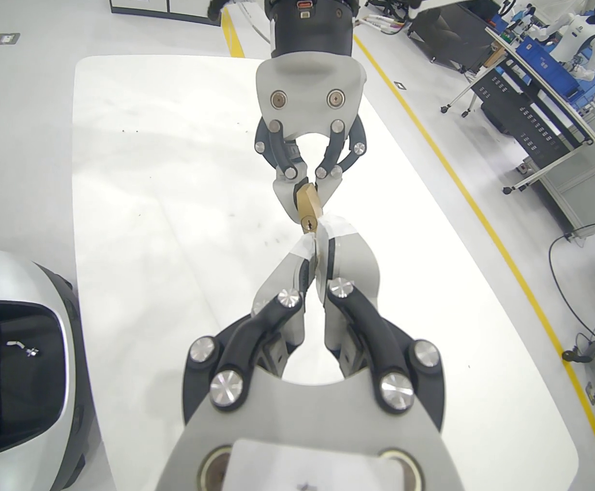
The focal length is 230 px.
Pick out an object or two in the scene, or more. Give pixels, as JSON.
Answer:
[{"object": "brass lock", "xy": [308, 208]}]

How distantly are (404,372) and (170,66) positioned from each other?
585 millimetres

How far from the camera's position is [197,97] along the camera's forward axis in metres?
0.399

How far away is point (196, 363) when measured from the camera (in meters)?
0.072

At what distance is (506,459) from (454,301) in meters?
0.232

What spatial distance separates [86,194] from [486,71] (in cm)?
332.6

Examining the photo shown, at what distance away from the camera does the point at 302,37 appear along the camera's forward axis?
152 millimetres

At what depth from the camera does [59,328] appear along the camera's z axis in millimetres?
526

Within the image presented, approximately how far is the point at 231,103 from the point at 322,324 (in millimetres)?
415

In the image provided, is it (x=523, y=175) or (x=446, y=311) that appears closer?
(x=446, y=311)

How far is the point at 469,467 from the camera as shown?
281 millimetres

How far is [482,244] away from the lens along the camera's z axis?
5.218 feet

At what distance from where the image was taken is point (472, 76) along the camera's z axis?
3.556m

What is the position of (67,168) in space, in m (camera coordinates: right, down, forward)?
(-1.073, -0.355, 0.997)

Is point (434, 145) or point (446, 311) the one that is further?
point (434, 145)

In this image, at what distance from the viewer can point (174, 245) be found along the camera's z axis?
29.2 cm

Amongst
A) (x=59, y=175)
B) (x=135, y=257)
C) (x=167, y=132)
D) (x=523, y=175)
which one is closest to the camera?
(x=135, y=257)

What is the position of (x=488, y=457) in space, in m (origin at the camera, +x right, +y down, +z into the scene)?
(0.263, 0.294, 0.291)
